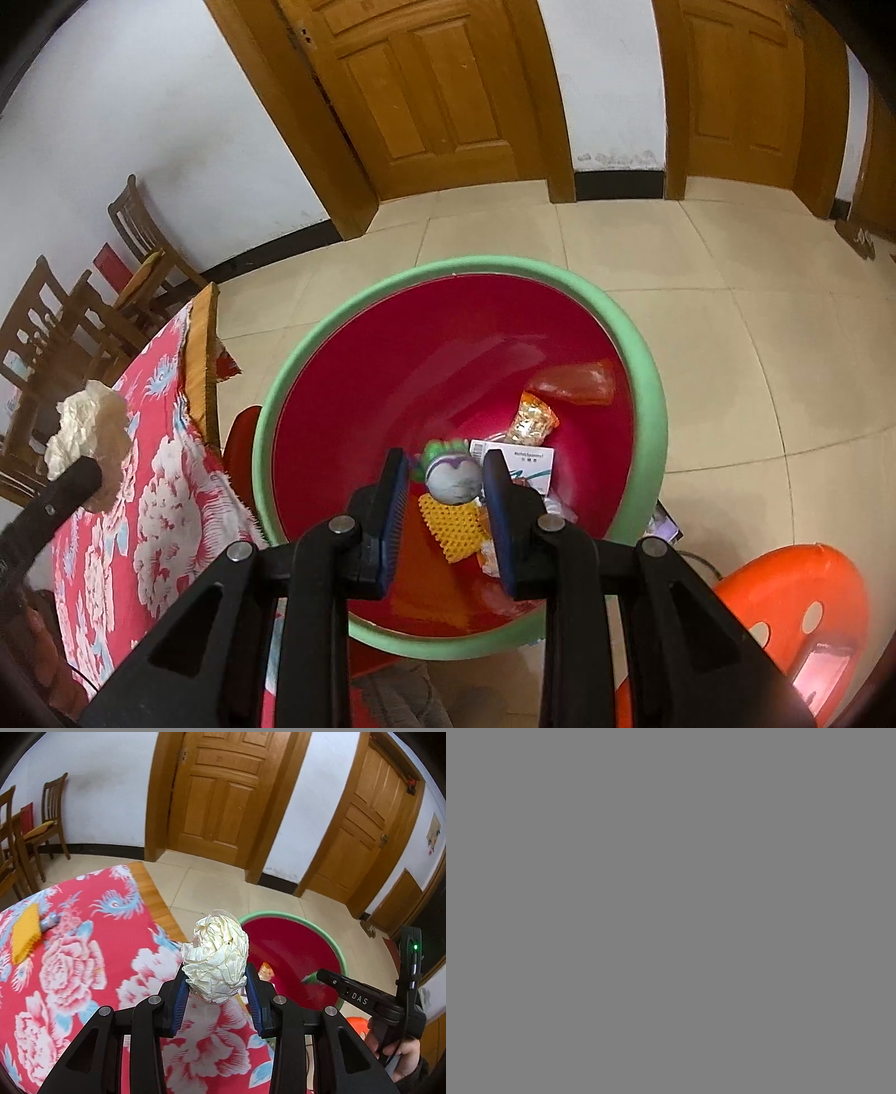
(1) please estimate depth for the point at column 505, row 133
A. 43.1 in
B. 26.1 in
C. 15.8 in
D. 9.6 in
Solution: A
(2) please estimate depth for the white box near column 526, row 456
A. 33.4 in
B. 21.1 in
C. 13.3 in
D. 52.9 in
Solution: C
(3) please estimate depth for the point at column 457, row 186
A. 19.5 in
B. 53.5 in
C. 11.8 in
D. 32.3 in
Solution: B
(4) please estimate depth for the point at column 166, row 289
A. 62.4 in
B. 108.1 in
C. 36.0 in
D. 20.8 in
Solution: A
(5) please estimate depth for the point at column 637, row 342
A. 8.9 in
B. 5.4 in
Solution: B
(6) please estimate depth for the point at column 334, row 480
A. 7.3 in
B. 10.5 in
Solution: B
(7) Find the distance between the point at column 209, row 415 and the camera.
A. 8.7 in
B. 4.2 in
Solution: A
(8) Tell me if the point at column 231, row 223 is nearer to the camera than 100 in.
A. No
B. Yes
Solution: B
